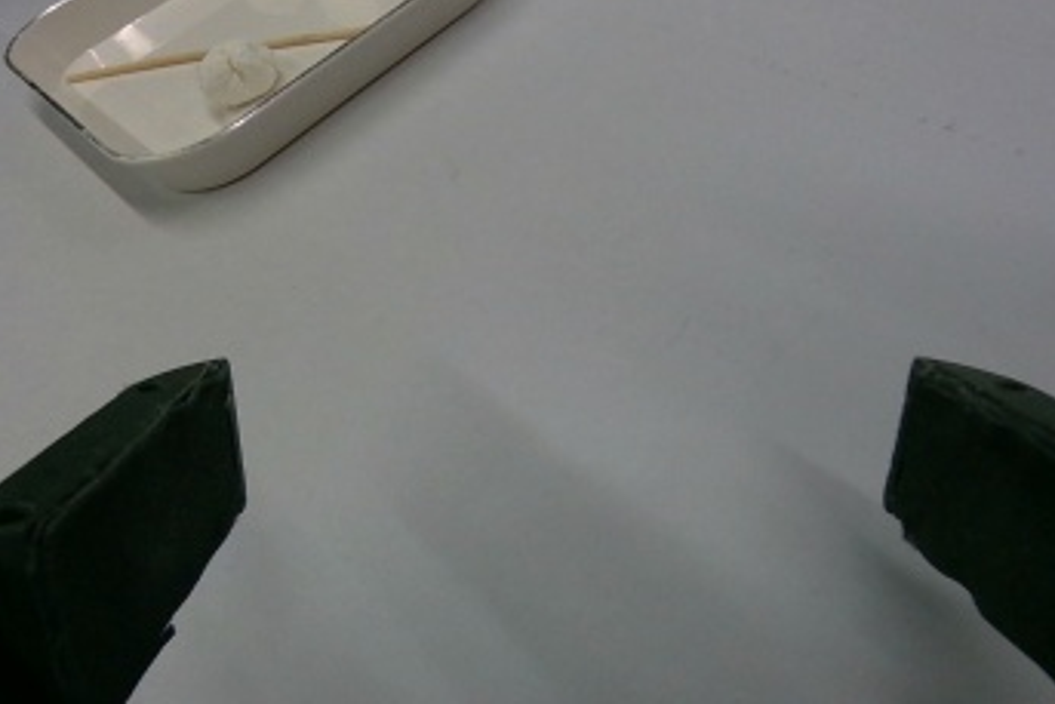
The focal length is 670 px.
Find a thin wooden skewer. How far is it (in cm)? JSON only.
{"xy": [309, 38], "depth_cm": 23.4}
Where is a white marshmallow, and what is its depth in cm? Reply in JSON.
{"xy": [235, 69], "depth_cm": 20.8}
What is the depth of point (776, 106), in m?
0.167
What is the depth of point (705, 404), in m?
0.124
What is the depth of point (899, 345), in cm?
12.2
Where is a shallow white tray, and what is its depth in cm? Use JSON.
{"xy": [155, 10], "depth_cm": 27.9}
